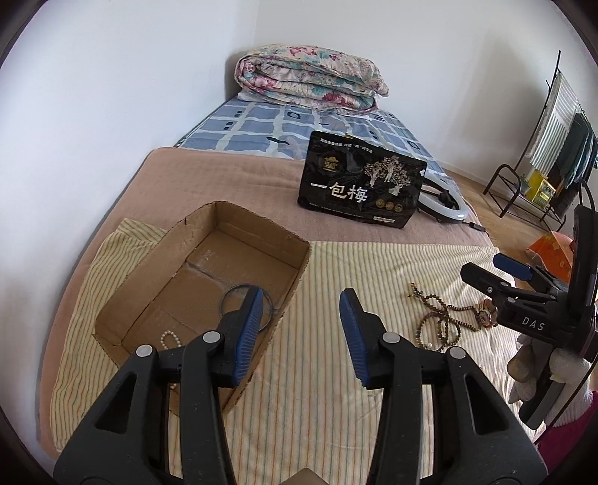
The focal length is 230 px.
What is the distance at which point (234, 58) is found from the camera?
0.877 m

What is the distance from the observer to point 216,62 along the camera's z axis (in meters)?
0.699

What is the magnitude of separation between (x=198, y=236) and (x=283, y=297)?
15.6 cm

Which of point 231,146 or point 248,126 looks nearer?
point 231,146

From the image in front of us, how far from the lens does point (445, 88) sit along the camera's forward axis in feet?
3.946

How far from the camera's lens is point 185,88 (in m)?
0.555

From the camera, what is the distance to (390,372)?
0.061m

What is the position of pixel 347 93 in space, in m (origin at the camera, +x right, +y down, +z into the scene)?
(0.234, -0.697, 0.966)

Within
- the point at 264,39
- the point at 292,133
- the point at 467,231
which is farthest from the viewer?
the point at 264,39

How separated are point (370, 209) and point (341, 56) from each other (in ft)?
2.882

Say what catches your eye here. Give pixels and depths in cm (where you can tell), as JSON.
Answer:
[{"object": "open cardboard box", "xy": [209, 239], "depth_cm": 34.2}, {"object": "metal rack", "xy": [516, 196]}, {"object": "striped cloth", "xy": [336, 392], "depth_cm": 23.0}, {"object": "pearl bracelet", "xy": [170, 338]}, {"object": "dark ring bangle", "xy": [233, 293]}]

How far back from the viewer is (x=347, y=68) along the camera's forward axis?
2.736 feet

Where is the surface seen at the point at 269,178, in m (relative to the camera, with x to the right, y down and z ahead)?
(-0.068, -0.127, 0.504)

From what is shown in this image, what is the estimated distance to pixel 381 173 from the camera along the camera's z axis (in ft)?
1.329

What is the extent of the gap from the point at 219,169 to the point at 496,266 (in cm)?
54.9

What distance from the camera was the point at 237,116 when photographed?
0.813 m

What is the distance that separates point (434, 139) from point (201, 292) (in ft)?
6.401

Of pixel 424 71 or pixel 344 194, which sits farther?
pixel 424 71
